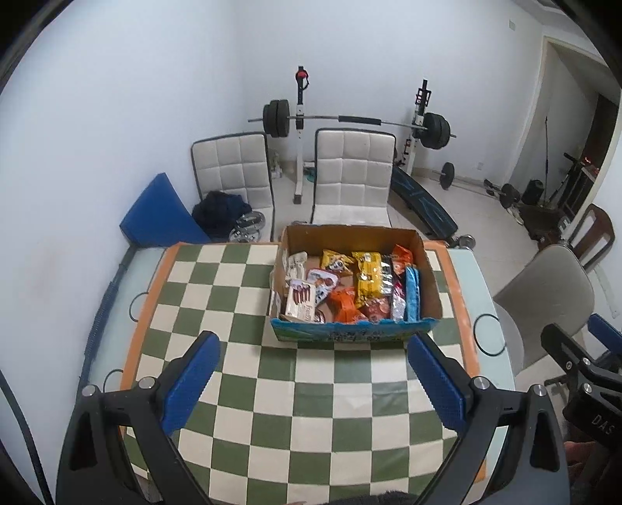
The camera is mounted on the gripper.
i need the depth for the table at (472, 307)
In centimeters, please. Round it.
Estimated at 54 cm.

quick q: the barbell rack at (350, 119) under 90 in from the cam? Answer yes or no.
yes

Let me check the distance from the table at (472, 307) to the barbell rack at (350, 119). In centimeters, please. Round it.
Just about 163 cm.

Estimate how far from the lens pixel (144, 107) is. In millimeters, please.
It's roughly 577 mm from the lens.

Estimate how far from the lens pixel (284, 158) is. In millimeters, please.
Pixel (284, 158) sits about 2241 mm away.

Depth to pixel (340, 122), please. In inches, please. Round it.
I'd estimate 73 in.

